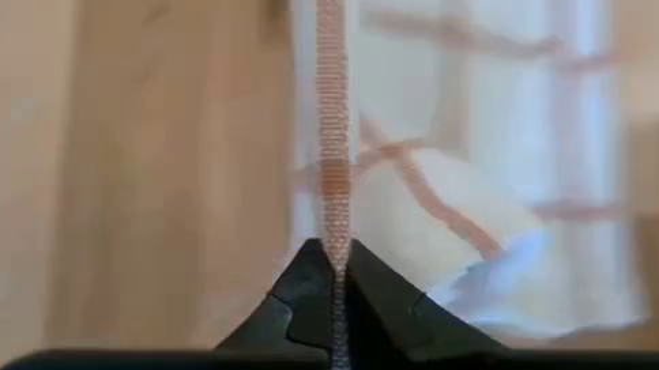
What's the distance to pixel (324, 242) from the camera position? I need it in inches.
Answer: 4.0
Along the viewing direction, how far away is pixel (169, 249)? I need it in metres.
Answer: 0.132
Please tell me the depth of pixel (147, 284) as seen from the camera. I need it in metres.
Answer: 0.129
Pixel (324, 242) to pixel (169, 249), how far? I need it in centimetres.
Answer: 5.7
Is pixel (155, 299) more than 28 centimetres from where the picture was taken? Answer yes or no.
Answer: no
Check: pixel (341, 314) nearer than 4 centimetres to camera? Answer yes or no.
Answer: no
